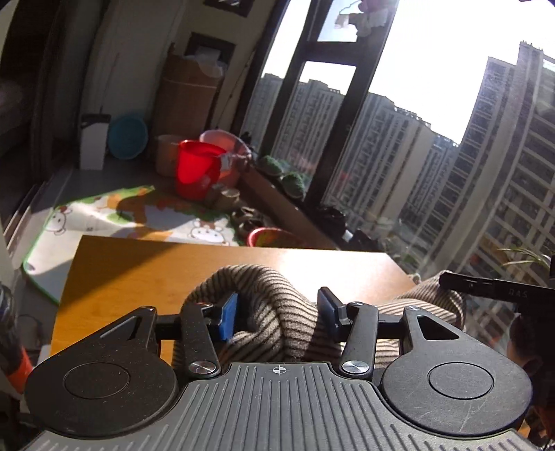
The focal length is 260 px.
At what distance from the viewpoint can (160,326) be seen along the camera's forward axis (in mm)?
86

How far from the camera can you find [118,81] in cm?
158.6

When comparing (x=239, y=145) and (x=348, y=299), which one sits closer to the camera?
(x=348, y=299)

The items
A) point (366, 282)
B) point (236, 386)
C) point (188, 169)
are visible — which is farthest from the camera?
point (188, 169)

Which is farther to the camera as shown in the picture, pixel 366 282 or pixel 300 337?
pixel 366 282

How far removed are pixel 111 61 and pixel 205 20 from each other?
0.893 m

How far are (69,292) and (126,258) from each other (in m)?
0.093

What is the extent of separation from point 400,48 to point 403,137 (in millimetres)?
532

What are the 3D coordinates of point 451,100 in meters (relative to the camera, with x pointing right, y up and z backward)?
(0.771, 0.580, -0.858)

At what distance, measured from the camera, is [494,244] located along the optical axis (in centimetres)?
75.6

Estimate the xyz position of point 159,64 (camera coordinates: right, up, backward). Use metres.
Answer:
(-0.992, 1.405, -1.690)

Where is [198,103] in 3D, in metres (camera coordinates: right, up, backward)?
(-0.643, 1.044, -1.874)

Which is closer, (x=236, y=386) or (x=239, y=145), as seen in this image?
(x=236, y=386)

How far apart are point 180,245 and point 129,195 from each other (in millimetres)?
1302

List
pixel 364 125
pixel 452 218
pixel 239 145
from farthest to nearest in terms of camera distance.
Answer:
pixel 239 145, pixel 364 125, pixel 452 218

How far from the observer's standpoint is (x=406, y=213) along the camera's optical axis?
1.094 m

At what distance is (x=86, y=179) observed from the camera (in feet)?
4.481

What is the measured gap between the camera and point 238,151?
2.092 m

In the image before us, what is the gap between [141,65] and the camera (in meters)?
1.611

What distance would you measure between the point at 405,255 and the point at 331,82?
44.59 inches

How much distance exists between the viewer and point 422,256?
3.379 ft

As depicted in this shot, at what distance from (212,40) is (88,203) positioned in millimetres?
1767

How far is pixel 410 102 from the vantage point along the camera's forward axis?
1032 millimetres
